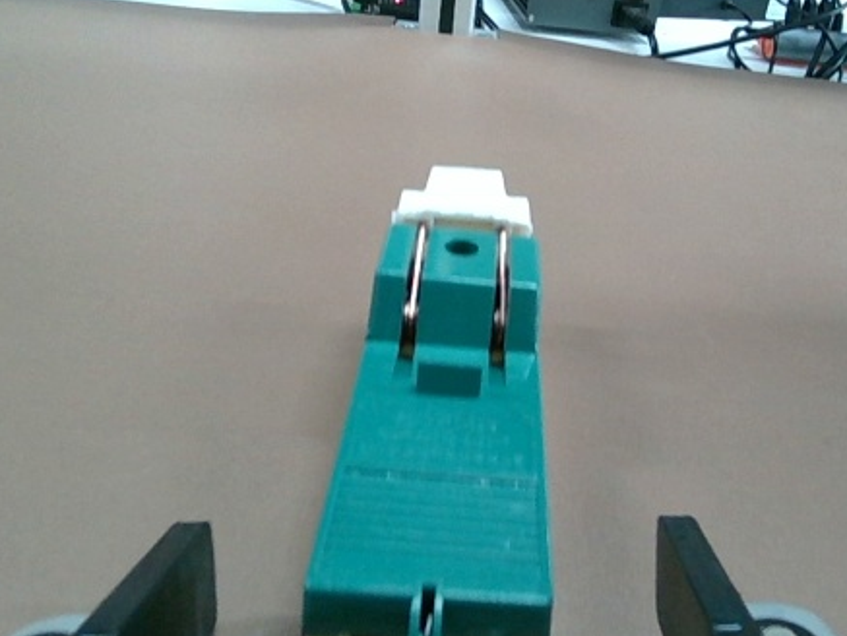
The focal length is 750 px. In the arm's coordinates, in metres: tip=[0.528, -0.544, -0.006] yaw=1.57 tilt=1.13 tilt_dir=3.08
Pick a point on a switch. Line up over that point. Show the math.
Switch: at (442, 439)
Going straight down, the gripper lands at: (439, 534)
Error right in the image ~ -0.002 m
Error up in the image ~ 0.002 m
Image right, in the arm's axes = (cos(yaw), sin(yaw)) = (cos(1.57), sin(1.57)) = (0.001, 1.000)
Image up, in the arm's axes = (-sin(yaw), cos(yaw)) = (-1.000, 0.001)
Move = error right * image right + error up * image up = -0.002 * (0.001, 1.000) + 0.002 * (-1.000, 0.001) = (-0.002, -0.002) m
Target = tip + move = (0.528, -0.544) + (-0.002, -0.002) = (0.526, -0.546) m
Length of the move = sqrt((-0.002)**2 + (-0.002)**2) = 0.003 m
Lined up already (within 0.02 m)? 0.003 < 0.02, so yes
